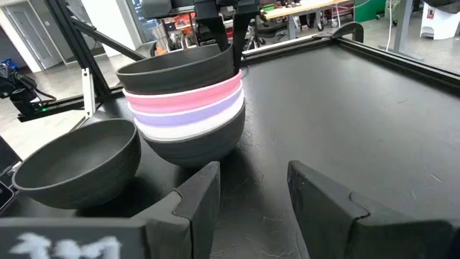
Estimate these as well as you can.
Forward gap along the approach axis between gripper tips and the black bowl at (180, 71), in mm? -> That'd be 133 mm.
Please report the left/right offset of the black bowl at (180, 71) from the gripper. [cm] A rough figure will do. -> Something like 6 cm left.
